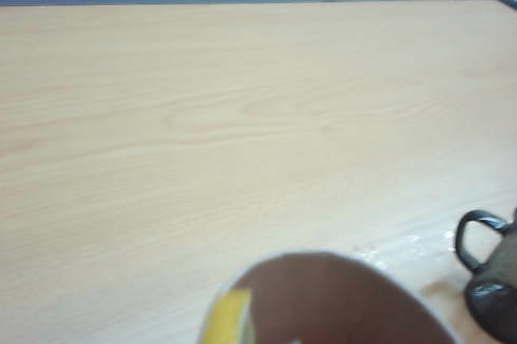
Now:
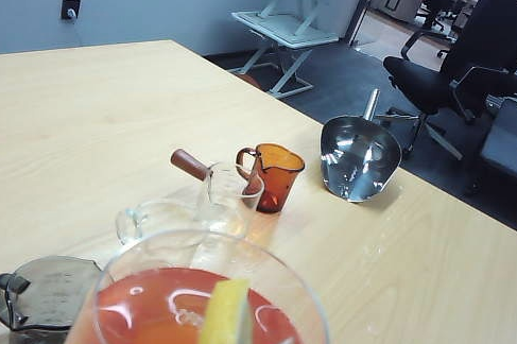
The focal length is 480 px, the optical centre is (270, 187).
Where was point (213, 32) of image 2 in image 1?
hidden
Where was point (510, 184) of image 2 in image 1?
out of view
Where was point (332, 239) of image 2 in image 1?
out of view
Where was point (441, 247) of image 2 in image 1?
out of view
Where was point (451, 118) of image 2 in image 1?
out of view
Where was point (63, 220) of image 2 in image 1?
[464, 169]
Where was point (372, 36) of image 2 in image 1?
out of view
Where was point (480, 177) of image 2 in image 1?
out of view
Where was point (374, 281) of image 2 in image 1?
out of view
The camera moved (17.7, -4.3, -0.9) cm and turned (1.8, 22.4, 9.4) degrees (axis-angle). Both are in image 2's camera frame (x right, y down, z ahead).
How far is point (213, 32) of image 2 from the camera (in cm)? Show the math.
In image 1: hidden, so can't triangulate
Estimated depth ≈ 291.3 cm
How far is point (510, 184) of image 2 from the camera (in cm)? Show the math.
In image 1: out of view, so can't triangulate
Estimated depth ≈ 272.3 cm
